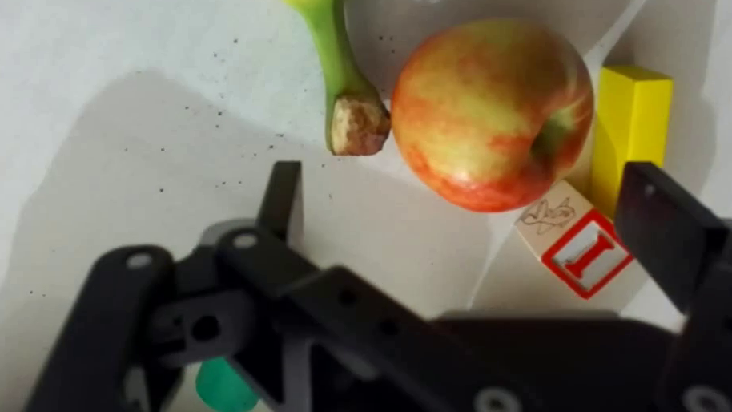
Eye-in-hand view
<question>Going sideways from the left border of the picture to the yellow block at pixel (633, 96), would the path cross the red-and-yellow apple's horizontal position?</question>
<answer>yes</answer>
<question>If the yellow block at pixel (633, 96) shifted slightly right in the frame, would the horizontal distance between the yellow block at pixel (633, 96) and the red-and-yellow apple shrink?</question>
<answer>no</answer>
